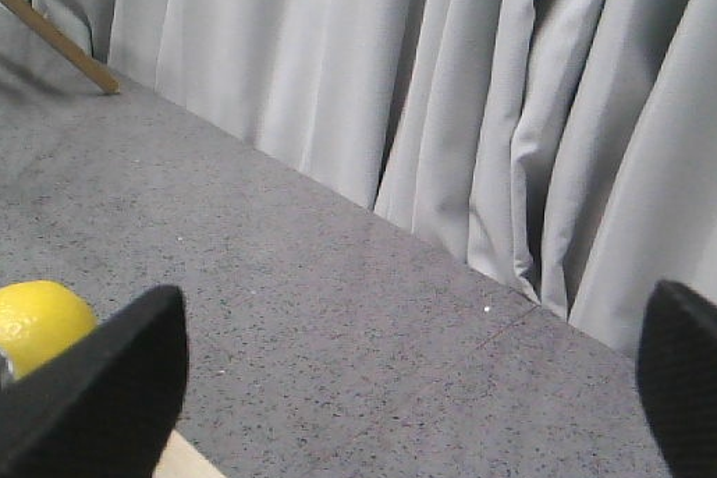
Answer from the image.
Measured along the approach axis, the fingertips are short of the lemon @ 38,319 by 0.185 m.
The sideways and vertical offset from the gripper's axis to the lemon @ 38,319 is 0.185 m to the left and 0.124 m down.
